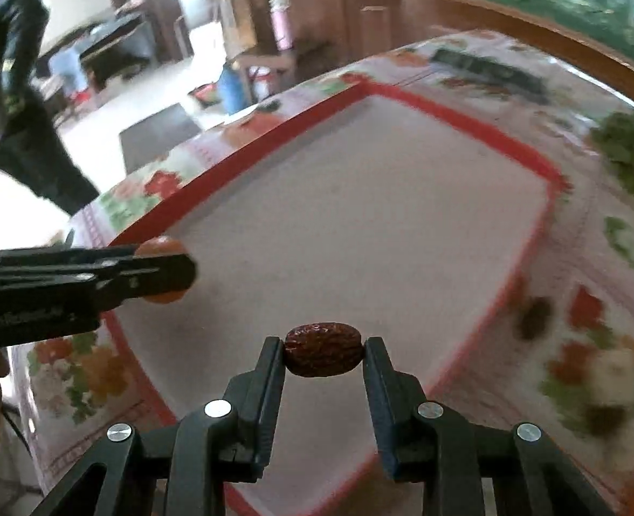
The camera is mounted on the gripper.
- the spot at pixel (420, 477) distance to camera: 6.4 cm
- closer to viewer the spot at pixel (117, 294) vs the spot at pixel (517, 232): The spot at pixel (117, 294)
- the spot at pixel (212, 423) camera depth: 7.1 cm
